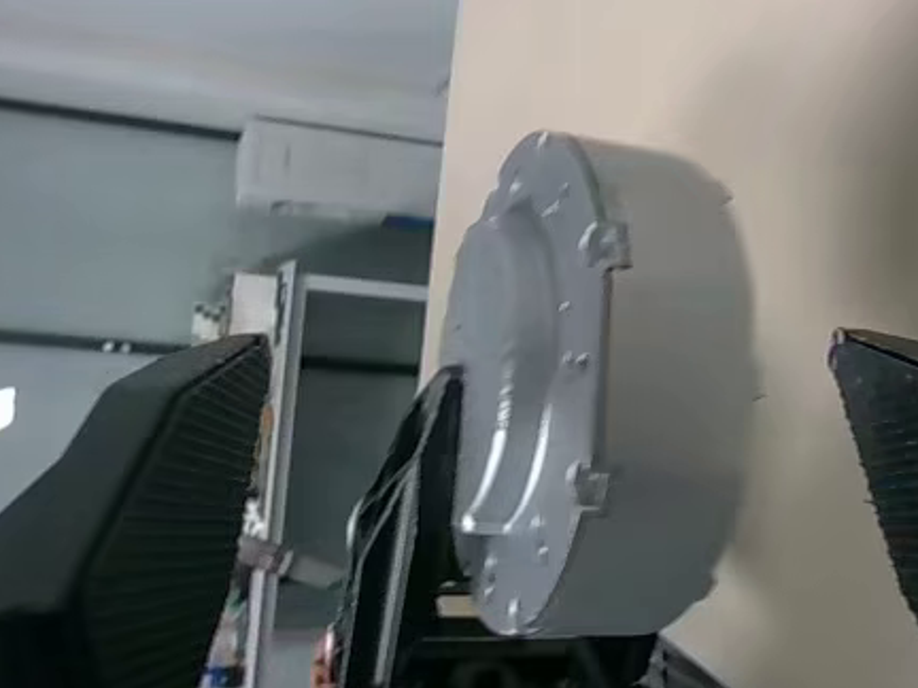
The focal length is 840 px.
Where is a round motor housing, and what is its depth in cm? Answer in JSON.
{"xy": [598, 325], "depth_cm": 10.6}
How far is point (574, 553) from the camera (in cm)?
10.8
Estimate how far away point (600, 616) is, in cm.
12.1
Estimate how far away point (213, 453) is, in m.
0.081
